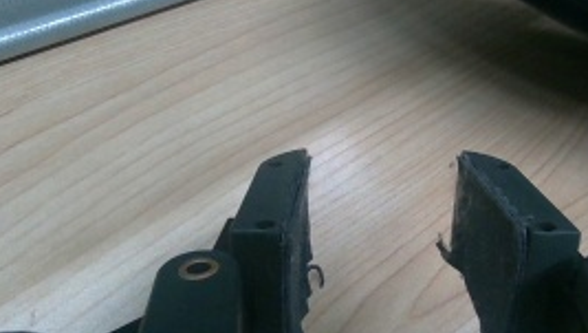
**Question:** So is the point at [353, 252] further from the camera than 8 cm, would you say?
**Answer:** Yes

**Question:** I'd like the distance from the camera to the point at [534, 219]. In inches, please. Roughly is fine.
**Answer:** 3 in

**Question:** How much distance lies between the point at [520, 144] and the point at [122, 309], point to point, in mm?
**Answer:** 155 mm

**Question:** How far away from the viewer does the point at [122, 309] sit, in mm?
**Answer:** 138 mm

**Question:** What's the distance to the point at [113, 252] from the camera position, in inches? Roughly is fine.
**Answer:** 6 in

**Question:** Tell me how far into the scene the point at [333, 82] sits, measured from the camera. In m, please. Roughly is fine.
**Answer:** 0.19 m

